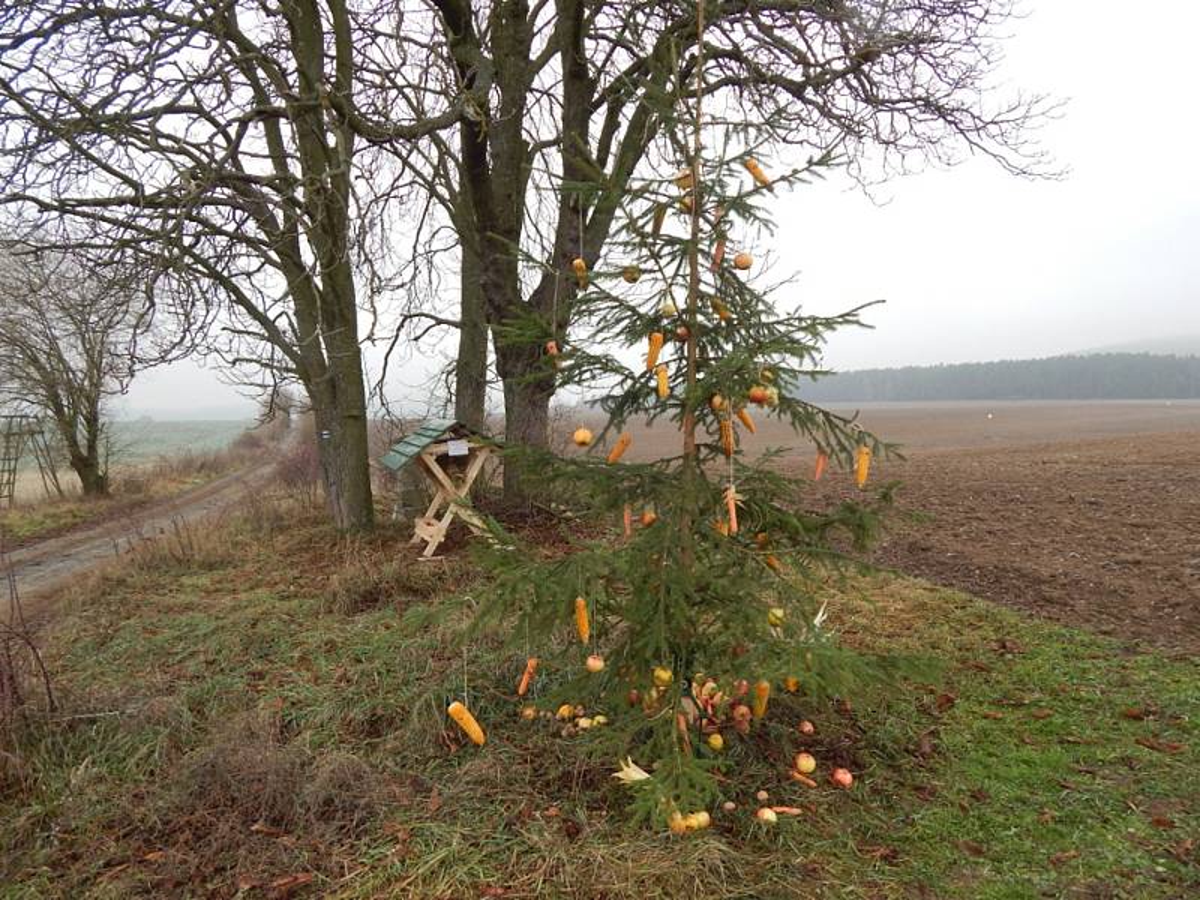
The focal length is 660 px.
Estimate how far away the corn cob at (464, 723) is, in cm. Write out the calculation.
Endpoints: (449, 703), (484, 744)
True size ≈ 24.8 cm
Size in the image = √((484 − 449)² + (744 − 703)²) = 54 px
Depth = focal length × true size / size in the image = 660 × 24.8 / 54 = 303.1 cm
